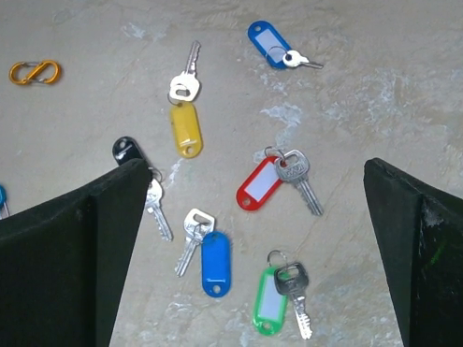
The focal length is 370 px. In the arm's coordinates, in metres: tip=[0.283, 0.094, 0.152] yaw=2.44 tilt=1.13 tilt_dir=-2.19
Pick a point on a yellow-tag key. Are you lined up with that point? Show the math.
Yellow-tag key: at (183, 115)
Spot straight below the gripper: (290, 188)
Gap right in the picture ≈ -0.086 m
Gap up in the picture ≈ 0.062 m
Picture right, in the arm's axes = (cos(yaw), sin(yaw)) = (cos(2.44), sin(2.44)) = (-0.764, 0.645)
Picture up, in the arm's axes = (-sin(yaw), cos(yaw)) = (-0.645, -0.764)
Move = gap right × picture right + gap up × picture up = -0.086 × (-0.764, 0.645) + 0.062 × (-0.645, -0.764) = (0.026, -0.103) m
Target = tip + move = (0.283, 0.094) + (0.026, -0.103) = (0.309, -0.009) m
Distance to move = √(0.026² + (-0.103)²) = 0.106 m
Lined up (within 0.02 m)? 0.106 ≥ 0.02, so no
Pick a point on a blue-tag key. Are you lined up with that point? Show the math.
Blue-tag key: at (215, 244)
Spot straight below the gripper: (290, 188)
Gap right in the picture ≈ -0.058 m
Gap up in the picture ≈ -0.041 m
Picture right, in the arm's axes = (cos(yaw), sin(yaw)) = (cos(2.44), sin(2.44)) = (-0.764, 0.645)
Picture up, in the arm's axes = (-sin(yaw), cos(yaw)) = (-0.645, -0.764)
Move = gap right × picture right + gap up × picture up = -0.058 × (-0.764, 0.645) + (-0.041) × (-0.645, -0.764) = (0.071, -0.006) m
Target = tip + move = (0.283, 0.094) + (0.071, -0.006) = (0.354, 0.088) m
Distance to move = √(0.071² + (-0.006)²) = 0.071 m
Lined up (within 0.02 m)? 0.071 ≥ 0.02, so no
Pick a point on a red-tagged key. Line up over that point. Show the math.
Red-tagged key: at (263, 182)
Spot straight below the gripper: (290, 188)
Gap right in the picture ≈ -0.020 m
Gap up in the picture ≈ 0.005 m
Picture right, in the arm's axes = (cos(yaw), sin(yaw)) = (cos(2.44), sin(2.44)) = (-0.764, 0.645)
Picture up, in the arm's axes = (-sin(yaw), cos(yaw)) = (-0.645, -0.764)
Move = gap right × picture right + gap up × picture up = -0.020 × (-0.764, 0.645) + 0.005 × (-0.645, -0.764) = (0.012, -0.017) m
Target = tip + move = (0.283, 0.094) + (0.012, -0.017) = (0.295, 0.077) m
Distance to move = √(0.012² + (-0.017)²) = 0.021 m
Lined up to begin with (within 0.02 m)? 0.021 ≥ 0.02, so no
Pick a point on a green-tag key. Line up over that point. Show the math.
Green-tag key: at (271, 304)
Spot straight below the gripper: (290, 188)
Gap right in the picture ≈ -0.016 m
Gap up in the picture ≈ -0.084 m
Picture right, in the arm's axes = (cos(yaw), sin(yaw)) = (cos(2.44), sin(2.44)) = (-0.764, 0.645)
Picture up, in the arm's axes = (-sin(yaw), cos(yaw)) = (-0.645, -0.764)
Move = gap right × picture right + gap up × picture up = -0.016 × (-0.764, 0.645) + (-0.084) × (-0.645, -0.764) = (0.066, 0.054) m
Target = tip + move = (0.283, 0.094) + (0.066, 0.054) = (0.349, 0.148) m
Distance to move = √(0.066² + 0.054²) = 0.085 m
Lined up to begin with (within 0.02 m)? 0.085 ≥ 0.02, so no
